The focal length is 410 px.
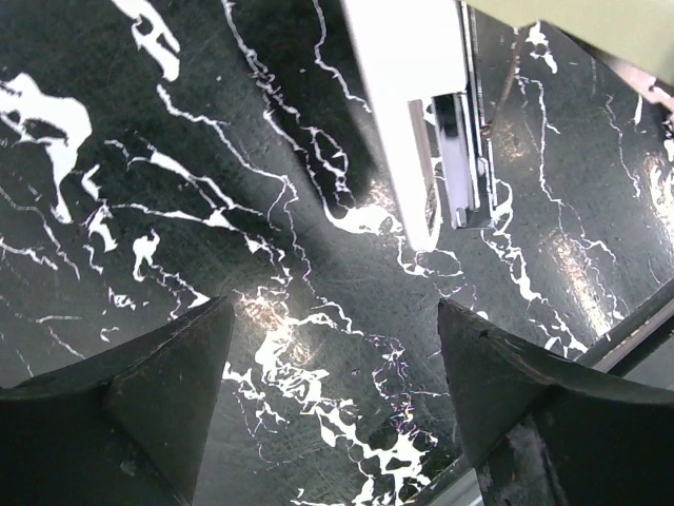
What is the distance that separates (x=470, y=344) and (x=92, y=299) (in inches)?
6.33

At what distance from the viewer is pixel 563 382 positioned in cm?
7.7

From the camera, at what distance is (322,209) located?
0.199 metres

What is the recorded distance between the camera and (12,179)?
161 mm

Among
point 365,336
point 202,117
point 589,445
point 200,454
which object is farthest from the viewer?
point 365,336

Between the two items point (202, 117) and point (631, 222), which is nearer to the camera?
point (202, 117)

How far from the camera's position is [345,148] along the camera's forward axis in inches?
7.66

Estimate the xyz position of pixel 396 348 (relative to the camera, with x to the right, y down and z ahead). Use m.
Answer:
(0.033, 0.052, 0.233)

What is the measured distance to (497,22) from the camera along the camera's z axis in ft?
0.650

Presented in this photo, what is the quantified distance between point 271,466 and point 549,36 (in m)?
0.275

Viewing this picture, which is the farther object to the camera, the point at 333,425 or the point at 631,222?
the point at 631,222

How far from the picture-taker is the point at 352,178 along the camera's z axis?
0.654 feet

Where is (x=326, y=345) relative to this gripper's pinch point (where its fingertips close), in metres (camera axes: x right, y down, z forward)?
(-0.004, 0.028, 0.071)

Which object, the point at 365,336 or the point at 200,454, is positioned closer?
the point at 200,454

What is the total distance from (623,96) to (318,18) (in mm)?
180

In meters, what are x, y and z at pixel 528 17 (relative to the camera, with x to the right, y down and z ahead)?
(0.044, -0.055, 0.094)

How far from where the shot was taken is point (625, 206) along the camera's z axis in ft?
0.830

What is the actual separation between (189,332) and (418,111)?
0.312 feet

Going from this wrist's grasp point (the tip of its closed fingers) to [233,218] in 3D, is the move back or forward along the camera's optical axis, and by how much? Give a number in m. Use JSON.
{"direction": "forward", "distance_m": 0.039}

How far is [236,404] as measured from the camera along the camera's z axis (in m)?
0.215

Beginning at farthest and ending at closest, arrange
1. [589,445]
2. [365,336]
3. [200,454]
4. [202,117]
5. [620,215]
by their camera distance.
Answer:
[620,215] > [365,336] > [202,117] > [200,454] > [589,445]

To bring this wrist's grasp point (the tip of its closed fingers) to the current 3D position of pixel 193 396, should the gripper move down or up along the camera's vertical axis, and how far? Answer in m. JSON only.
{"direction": "down", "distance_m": 0.019}

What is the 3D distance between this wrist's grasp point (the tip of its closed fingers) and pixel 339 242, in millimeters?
63

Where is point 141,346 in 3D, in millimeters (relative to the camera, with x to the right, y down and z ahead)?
(-47, 21, 97)

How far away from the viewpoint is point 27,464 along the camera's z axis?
0.056 metres

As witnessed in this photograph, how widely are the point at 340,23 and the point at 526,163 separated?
123mm

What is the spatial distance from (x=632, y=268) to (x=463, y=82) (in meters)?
0.233
